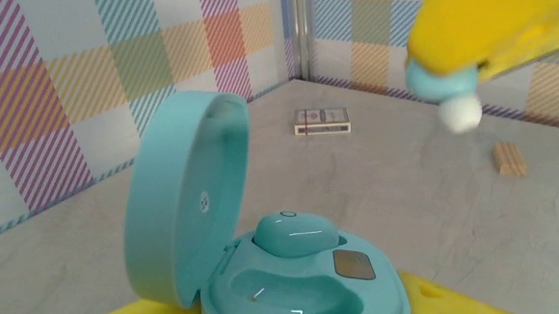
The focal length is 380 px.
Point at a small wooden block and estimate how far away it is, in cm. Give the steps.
Position in the image: (510, 160)
Edge pixels: (495, 163), (523, 156)
Span in the image = sqrt((523 - 495)**2 + (163 - 156)**2) = 29 px
Actual span ~ 3.8 cm
Depth = focal length * actual span / span in the image = 380 * 3.8 / 29 = 49.8 cm
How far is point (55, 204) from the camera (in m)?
0.517
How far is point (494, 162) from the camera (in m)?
0.506
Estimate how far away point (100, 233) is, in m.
0.433
